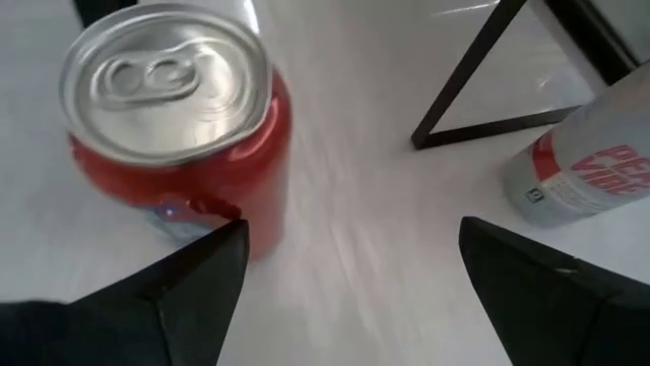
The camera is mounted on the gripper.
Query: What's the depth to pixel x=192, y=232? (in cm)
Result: Around 11.5 cm.
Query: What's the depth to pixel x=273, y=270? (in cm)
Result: Around 18.7 cm.
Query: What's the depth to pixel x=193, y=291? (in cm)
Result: Around 7.1 cm.
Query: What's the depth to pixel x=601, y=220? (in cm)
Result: Around 23.0 cm.
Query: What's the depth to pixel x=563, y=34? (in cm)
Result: Around 30.9 cm.
